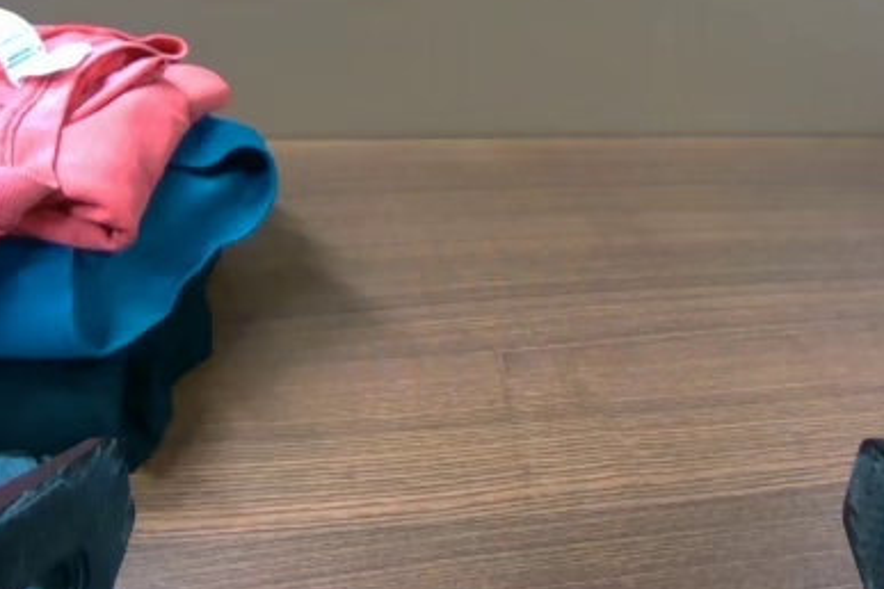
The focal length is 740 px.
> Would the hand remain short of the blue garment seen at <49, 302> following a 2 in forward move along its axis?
Yes.
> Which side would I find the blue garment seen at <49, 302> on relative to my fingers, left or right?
Left.
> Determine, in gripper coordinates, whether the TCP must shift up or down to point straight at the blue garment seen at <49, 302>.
Down.
